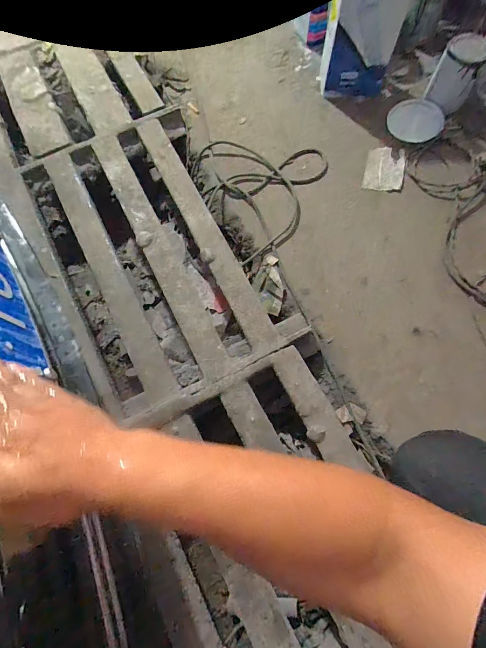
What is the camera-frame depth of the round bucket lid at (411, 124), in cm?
87.7
